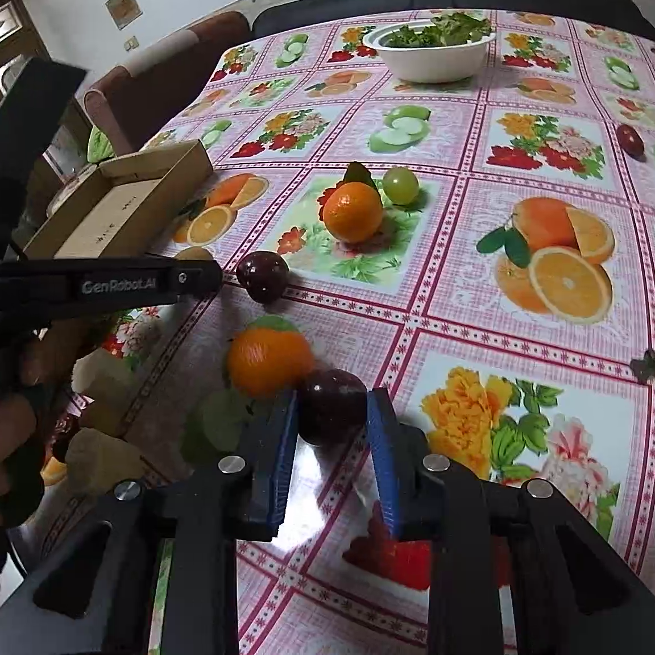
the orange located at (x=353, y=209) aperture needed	31 millimeters
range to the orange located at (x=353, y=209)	177 millimeters
